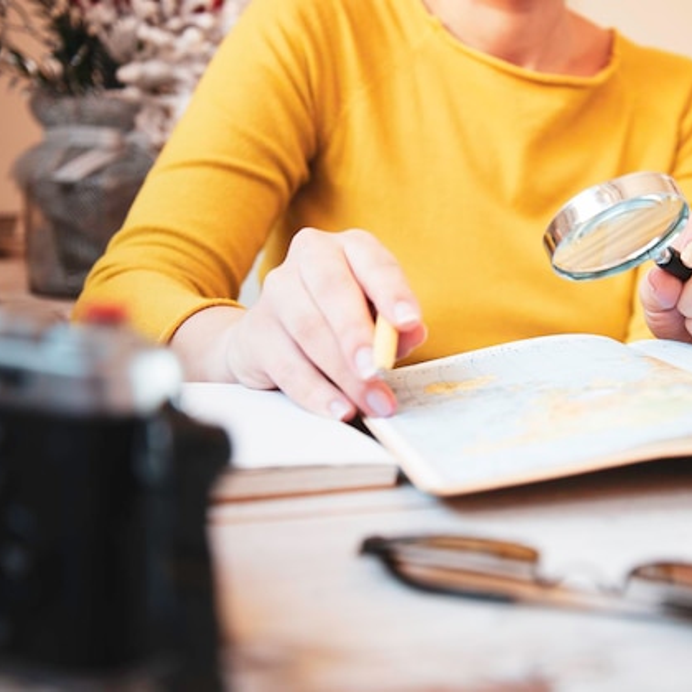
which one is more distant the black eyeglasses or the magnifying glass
magnifying glass
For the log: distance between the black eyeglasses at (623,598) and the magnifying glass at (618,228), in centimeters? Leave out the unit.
24.1
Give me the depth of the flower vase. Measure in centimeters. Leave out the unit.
104.6
